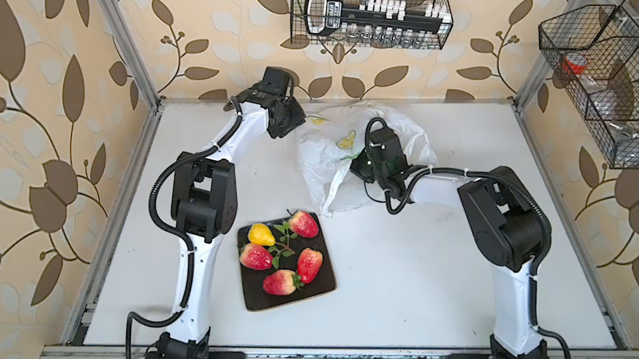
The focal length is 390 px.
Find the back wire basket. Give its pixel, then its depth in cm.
(340, 11), 85.3 cm
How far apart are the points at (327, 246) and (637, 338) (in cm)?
68.3
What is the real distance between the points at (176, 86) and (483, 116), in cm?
97.5
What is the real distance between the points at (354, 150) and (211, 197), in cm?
38.2
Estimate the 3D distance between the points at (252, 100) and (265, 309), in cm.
44.4
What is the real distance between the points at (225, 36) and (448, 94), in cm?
72.0
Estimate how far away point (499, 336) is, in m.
0.661
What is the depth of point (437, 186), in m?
0.669
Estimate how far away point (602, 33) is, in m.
0.872
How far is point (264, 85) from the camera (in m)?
0.838
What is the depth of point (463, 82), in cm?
120.7
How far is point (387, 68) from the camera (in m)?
1.169
